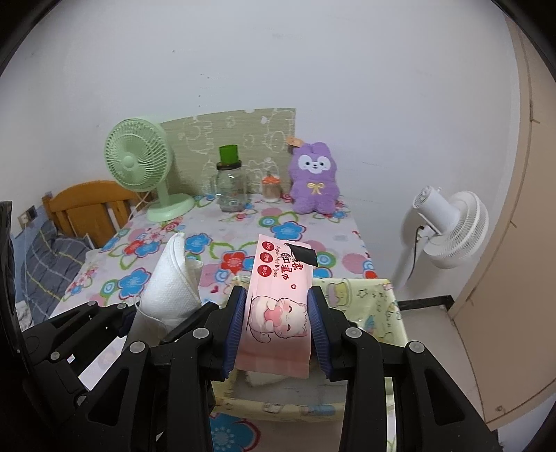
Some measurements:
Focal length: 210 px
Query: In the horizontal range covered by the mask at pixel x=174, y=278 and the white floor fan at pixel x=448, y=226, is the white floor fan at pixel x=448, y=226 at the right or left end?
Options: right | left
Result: right
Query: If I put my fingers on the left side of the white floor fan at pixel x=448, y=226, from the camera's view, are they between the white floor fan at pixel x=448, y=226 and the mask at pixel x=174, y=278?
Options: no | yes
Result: yes
